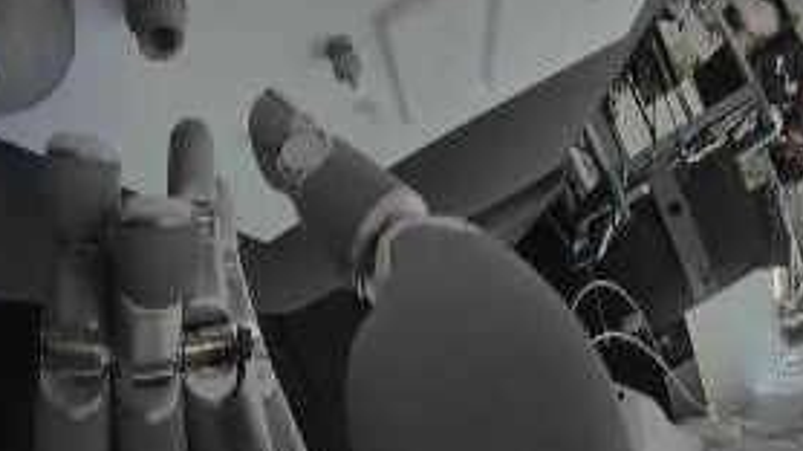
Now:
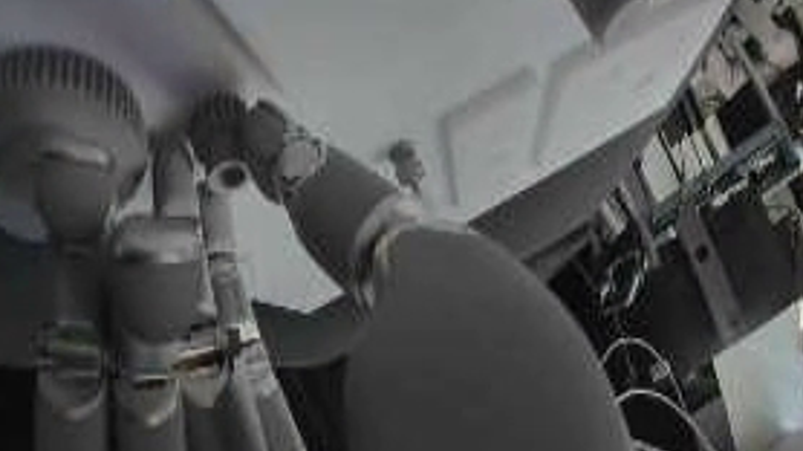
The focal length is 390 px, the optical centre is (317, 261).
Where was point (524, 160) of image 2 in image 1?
[475, 75]
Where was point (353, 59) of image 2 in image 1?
out of view
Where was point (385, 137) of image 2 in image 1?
[319, 31]
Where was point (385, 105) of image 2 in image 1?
out of view
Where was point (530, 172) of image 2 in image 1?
[484, 90]
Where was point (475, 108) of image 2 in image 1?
[410, 1]
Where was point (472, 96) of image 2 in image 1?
out of view
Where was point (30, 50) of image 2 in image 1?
out of view
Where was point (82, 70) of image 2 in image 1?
out of view
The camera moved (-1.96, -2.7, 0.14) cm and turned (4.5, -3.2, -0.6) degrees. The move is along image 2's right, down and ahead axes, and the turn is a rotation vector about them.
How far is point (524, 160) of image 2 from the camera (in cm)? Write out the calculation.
Same point in image 1: (475, 75)
Lens distortion: too large to triangulate
Depth by eye ~ 24.5 cm
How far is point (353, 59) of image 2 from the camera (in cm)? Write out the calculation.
Same point in image 1: out of view, so can't triangulate
Depth by eye ~ 11.3 cm
